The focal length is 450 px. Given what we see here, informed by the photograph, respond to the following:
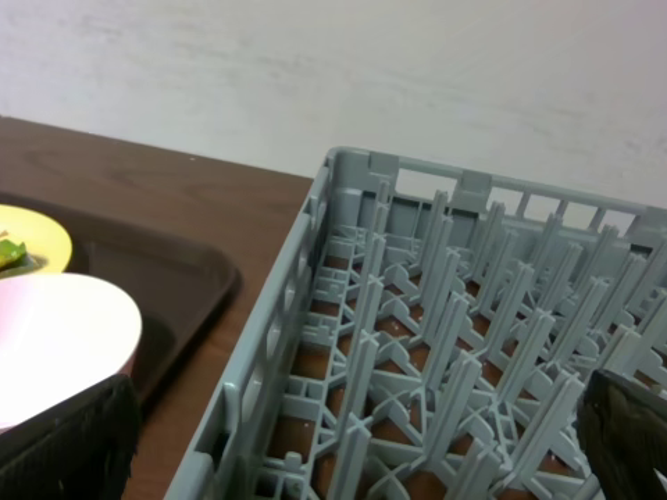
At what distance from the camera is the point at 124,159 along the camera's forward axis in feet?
1.91

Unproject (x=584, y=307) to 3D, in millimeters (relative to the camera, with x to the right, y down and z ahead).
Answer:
(185, 42, 323)

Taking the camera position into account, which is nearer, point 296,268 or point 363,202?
point 296,268

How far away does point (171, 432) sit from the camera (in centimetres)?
26.9

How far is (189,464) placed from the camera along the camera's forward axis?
151 millimetres

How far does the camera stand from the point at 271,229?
1.596ft

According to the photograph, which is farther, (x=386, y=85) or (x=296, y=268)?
(x=386, y=85)

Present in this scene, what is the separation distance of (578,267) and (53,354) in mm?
462

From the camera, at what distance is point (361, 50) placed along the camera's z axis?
1.728 ft

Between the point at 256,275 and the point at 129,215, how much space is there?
0.520 ft

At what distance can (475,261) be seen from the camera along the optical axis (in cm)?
43.8

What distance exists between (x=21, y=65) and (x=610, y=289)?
74.8cm

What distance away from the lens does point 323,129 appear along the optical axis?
1.897 feet

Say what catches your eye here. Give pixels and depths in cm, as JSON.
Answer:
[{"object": "white bowl", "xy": [7, 363], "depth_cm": 28.1}]

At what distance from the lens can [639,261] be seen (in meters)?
0.39

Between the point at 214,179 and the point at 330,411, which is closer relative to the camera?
the point at 330,411

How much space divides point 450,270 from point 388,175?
16.2cm

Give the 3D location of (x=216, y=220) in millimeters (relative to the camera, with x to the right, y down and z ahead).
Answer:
(-124, -32, 487)
